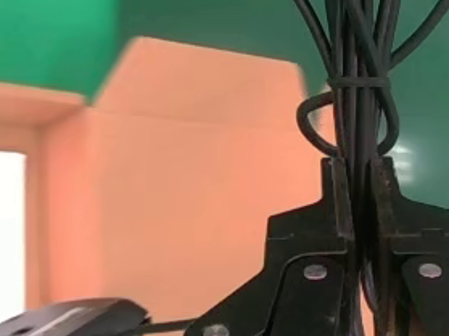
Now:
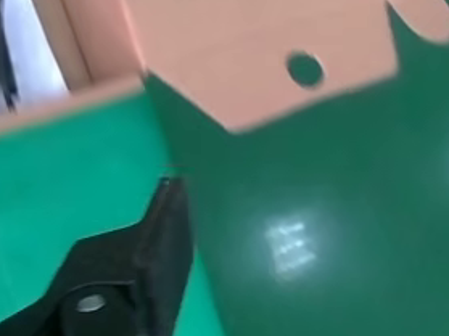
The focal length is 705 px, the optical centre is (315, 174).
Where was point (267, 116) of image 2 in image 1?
out of view
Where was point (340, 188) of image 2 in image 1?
out of view
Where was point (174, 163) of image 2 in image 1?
out of view
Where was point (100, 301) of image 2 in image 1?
on the gripper
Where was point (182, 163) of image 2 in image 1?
out of view
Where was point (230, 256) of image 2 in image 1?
out of view
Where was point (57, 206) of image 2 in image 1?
out of view
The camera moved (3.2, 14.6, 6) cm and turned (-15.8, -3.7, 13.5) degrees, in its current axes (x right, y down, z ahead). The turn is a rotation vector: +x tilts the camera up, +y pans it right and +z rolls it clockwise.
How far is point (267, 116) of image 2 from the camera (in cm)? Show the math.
Same point in image 1: out of view, so can't triangulate
Depth by eye ≈ 36.9 cm
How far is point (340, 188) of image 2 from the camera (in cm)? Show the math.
Same point in image 1: out of view, so can't triangulate
Depth by eye ≈ 50.4 cm
